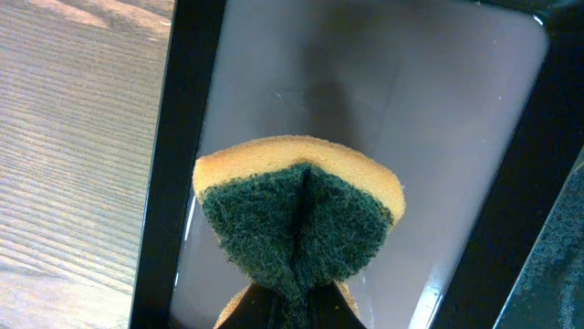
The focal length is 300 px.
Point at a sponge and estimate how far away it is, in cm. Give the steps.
Location: (303, 202)
Edges: (249, 142), (356, 272)
Apparent span = sqrt((356 - 249)^2 + (272 - 142)^2) = 168 px
Real span ≈ 4.5 cm
Depth = focal length * real span / apparent span = 300 * 4.5 / 168 = 8.0 cm
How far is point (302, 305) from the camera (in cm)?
7.5
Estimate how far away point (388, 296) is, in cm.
19.1
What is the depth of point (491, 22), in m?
0.15
